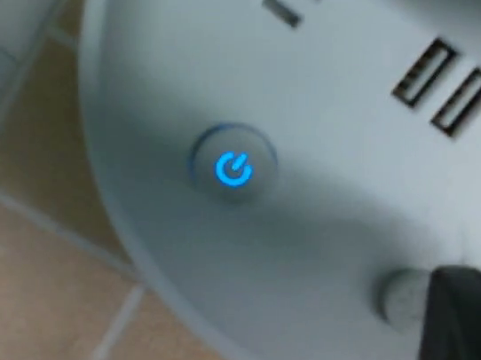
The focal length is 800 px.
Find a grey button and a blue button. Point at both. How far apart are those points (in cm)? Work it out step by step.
Grey button: at (398, 296), depth ≈ 15.5 cm
Blue button: at (232, 168), depth ≈ 15.3 cm
Offset across the image ≈ 4.0 cm
Depth offset = 15.5 - 15.3 = 0.2 cm
Distance = √(offset across the image² + depth offset²) = √(4.0² + 0.2²) = 4.0 cm
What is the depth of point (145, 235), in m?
0.157
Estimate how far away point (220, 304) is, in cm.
15.9
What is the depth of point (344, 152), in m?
0.152
